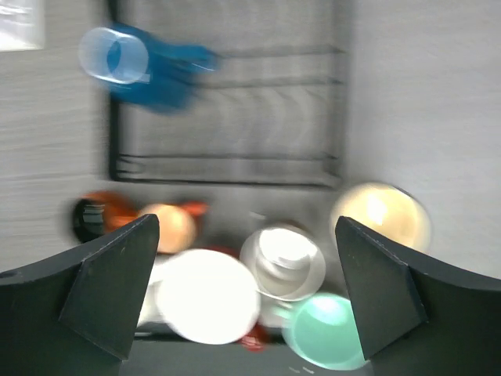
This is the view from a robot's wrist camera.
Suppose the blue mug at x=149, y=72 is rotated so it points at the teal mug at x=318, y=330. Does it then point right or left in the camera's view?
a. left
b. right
b
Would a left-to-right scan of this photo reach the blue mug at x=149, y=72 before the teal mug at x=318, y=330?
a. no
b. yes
b
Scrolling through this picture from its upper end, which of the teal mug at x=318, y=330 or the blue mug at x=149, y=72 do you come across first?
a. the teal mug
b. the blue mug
b
